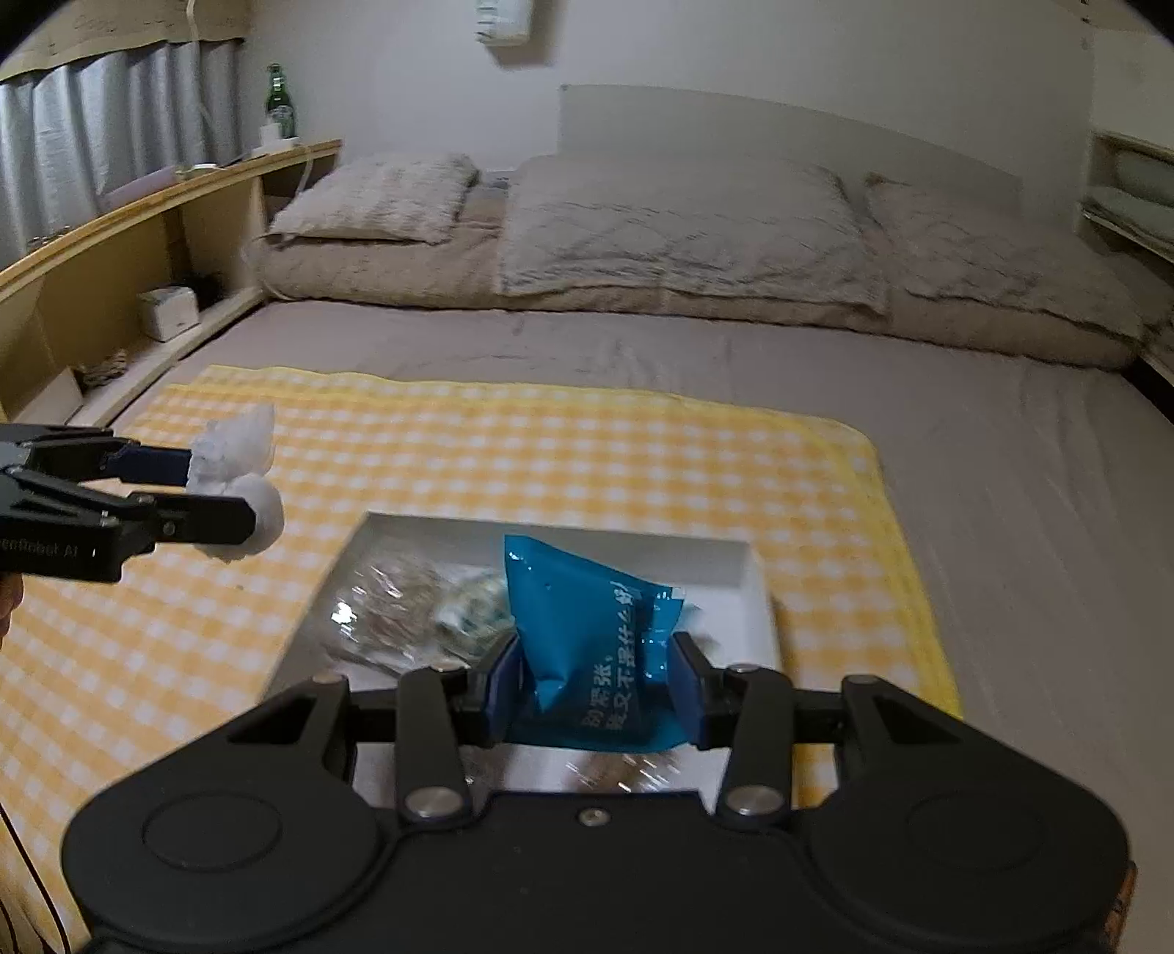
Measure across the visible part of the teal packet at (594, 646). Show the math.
Actual size: about 5.0 cm
Opposite edges: (594, 562), (596, 750)
Apparent size = sqrt((596 - 594)^2 + (750 - 562)^2) = 188 px
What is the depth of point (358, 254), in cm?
88.8
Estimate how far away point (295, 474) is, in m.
0.542
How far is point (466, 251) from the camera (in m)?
0.899
